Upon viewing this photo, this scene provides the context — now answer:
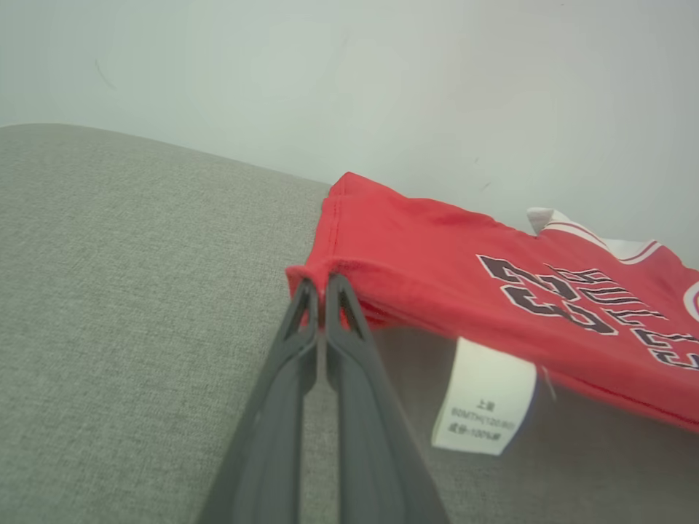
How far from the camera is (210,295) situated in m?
0.19

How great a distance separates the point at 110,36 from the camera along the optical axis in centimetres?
43.0

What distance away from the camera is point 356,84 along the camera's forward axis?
0.48 m

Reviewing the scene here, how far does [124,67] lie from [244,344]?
0.48 m

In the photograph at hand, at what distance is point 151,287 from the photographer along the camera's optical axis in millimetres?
183

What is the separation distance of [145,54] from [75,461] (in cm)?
50.8

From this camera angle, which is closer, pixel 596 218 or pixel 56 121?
pixel 56 121

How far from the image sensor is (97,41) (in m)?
0.43

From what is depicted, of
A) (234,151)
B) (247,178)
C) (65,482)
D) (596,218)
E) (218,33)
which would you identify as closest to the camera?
(65,482)

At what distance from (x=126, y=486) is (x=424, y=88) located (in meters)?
0.52

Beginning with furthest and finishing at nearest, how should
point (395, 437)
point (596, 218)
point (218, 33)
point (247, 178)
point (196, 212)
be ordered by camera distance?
point (596, 218)
point (218, 33)
point (247, 178)
point (196, 212)
point (395, 437)

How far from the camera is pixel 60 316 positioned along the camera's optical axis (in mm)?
154

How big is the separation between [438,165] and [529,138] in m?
0.13

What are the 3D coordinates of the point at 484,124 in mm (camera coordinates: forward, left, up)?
(513, -186, 190)

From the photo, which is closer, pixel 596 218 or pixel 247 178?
pixel 247 178

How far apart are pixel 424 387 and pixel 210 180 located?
0.803ft

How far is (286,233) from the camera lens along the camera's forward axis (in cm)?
26.1

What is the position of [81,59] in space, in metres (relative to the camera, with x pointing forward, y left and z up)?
(0.440, 0.358, 0.275)

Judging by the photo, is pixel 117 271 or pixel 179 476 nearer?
pixel 179 476

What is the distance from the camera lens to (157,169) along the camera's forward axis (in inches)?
11.86

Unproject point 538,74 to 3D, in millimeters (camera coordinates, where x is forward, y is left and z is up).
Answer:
(480, -244, 243)

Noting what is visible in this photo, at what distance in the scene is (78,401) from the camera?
0.417 ft

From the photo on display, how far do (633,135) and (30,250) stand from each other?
699mm
